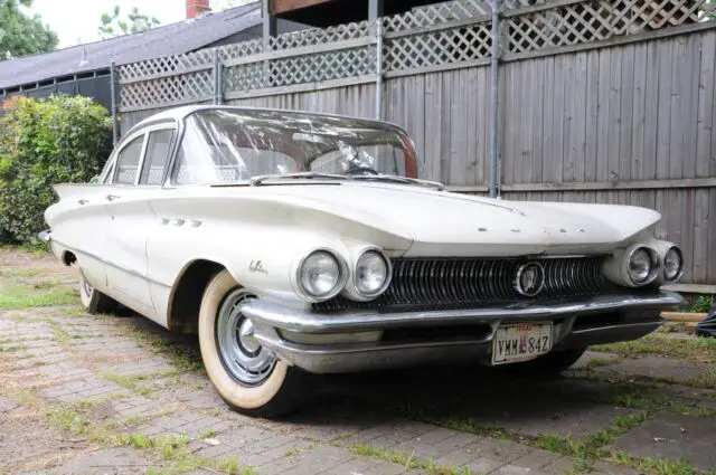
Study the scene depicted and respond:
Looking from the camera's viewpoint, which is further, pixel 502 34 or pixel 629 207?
pixel 502 34

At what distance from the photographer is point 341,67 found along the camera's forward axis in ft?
27.9

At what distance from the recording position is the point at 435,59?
7617mm

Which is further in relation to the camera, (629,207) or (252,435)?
(629,207)

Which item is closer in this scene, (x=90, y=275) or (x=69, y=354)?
(x=69, y=354)

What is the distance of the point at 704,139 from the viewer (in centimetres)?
592

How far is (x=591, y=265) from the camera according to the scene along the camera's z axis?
3.57m

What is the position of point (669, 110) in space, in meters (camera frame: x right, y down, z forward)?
(2.75, -1.13, 6.10)

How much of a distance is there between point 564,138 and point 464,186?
3.87 feet

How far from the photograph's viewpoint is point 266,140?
420 centimetres

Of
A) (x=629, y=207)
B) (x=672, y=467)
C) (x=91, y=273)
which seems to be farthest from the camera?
(x=91, y=273)

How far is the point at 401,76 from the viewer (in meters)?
7.89

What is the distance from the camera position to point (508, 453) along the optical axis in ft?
9.39

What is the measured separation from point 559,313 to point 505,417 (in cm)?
59

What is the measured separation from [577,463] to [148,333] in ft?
11.6

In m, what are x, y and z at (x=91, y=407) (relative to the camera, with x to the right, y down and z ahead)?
(-1.33, 0.85, 3.46)

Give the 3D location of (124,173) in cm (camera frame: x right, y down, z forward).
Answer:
(-179, -49, 529)

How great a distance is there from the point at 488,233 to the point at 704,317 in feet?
11.0

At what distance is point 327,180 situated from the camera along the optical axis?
3.90 metres

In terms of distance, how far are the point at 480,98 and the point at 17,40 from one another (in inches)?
1230

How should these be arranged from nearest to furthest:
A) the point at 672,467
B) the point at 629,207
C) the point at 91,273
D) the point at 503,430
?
the point at 672,467 < the point at 503,430 < the point at 629,207 < the point at 91,273

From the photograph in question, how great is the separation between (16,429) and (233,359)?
1.02 metres

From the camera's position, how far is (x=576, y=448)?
9.44ft
